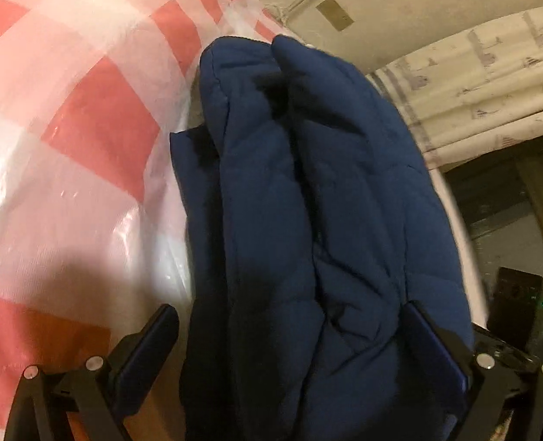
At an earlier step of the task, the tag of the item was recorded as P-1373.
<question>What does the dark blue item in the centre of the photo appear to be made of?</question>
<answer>It appears to be made of soft fabric.</answer>
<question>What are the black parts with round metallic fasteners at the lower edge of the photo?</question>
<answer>They appear to be the fingers of a gripper.</answer>
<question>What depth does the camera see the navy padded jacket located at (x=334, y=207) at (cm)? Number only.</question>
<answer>11.7</answer>
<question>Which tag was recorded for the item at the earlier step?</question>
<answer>The recorded tag was P-1373.</answer>
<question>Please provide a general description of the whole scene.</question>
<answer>A folded or bunched dark blue cloth item fills the centre of the view, with black gripper fingers on either side of it at the lower edge. A glossy red and white checked surface is on the left, and pale patterned material is visible at the upper right.</answer>
